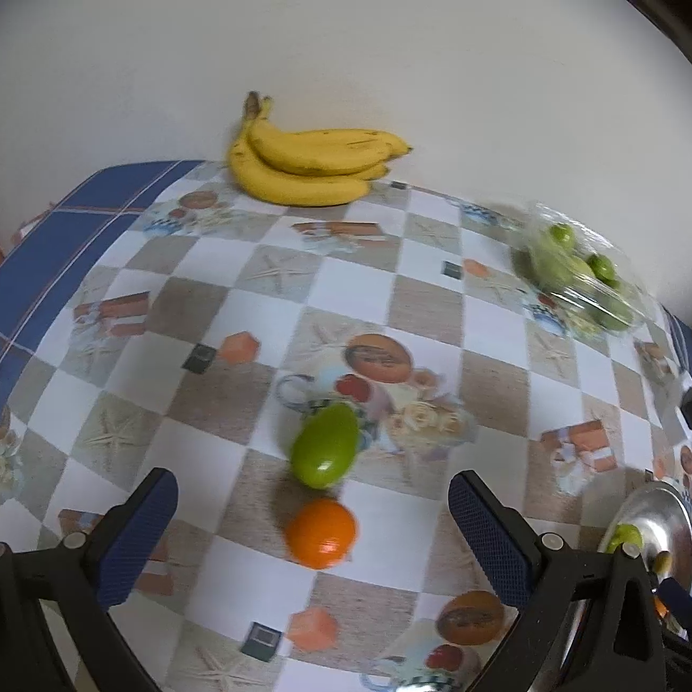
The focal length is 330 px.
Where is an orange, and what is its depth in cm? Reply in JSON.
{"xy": [320, 534], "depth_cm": 15.3}
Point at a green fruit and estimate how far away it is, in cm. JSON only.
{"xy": [326, 443], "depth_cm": 18.0}
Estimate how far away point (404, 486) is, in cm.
19.9
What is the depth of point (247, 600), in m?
0.162
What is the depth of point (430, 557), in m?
0.176
